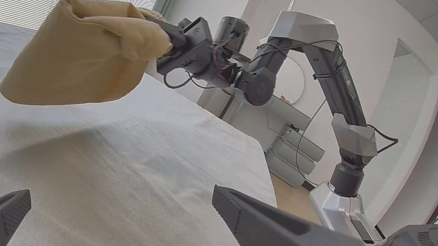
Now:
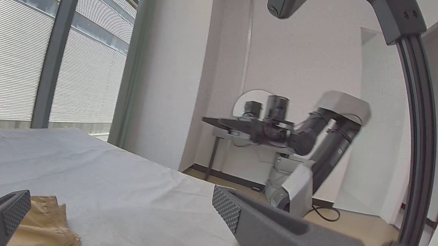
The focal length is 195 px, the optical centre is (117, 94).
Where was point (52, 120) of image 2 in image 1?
hidden
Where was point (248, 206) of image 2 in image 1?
on the gripper
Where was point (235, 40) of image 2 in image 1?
[276, 2]
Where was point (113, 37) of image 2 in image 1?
out of view
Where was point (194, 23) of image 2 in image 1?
out of view
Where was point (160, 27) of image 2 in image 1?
out of view
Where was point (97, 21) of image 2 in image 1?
out of view
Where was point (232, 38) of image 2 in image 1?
out of view
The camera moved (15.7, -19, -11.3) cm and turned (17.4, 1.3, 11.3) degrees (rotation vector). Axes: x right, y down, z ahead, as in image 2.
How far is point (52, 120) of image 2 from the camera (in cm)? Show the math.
In image 1: hidden, so can't triangulate
Depth by eye ≈ 169.4 cm
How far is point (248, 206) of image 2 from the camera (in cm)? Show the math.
In image 1: it moves with the camera, so can't triangulate
Depth by eye ≈ 5.8 cm
